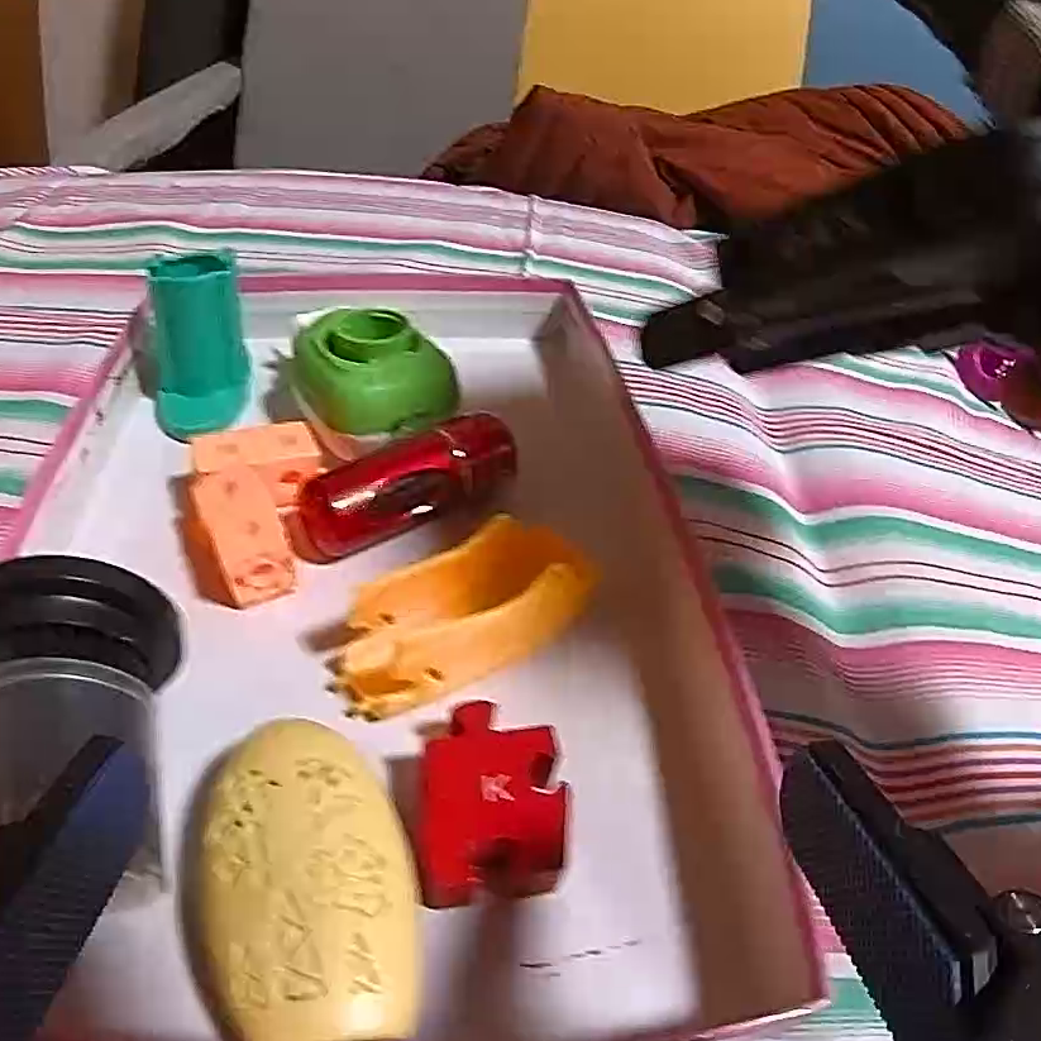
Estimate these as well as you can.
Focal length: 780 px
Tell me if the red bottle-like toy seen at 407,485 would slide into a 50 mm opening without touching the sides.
Yes.
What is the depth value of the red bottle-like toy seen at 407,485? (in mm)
231 mm.
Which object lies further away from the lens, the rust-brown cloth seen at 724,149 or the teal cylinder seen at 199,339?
The rust-brown cloth.
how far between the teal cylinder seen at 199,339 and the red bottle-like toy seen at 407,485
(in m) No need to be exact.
0.11 m.
